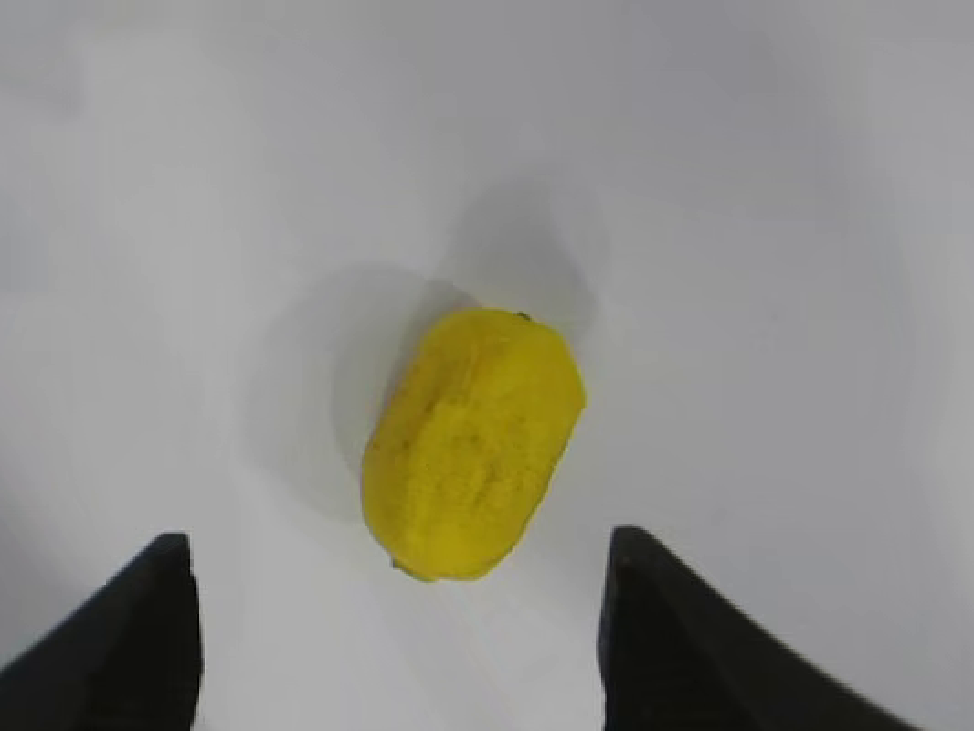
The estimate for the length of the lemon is 0.07 m.
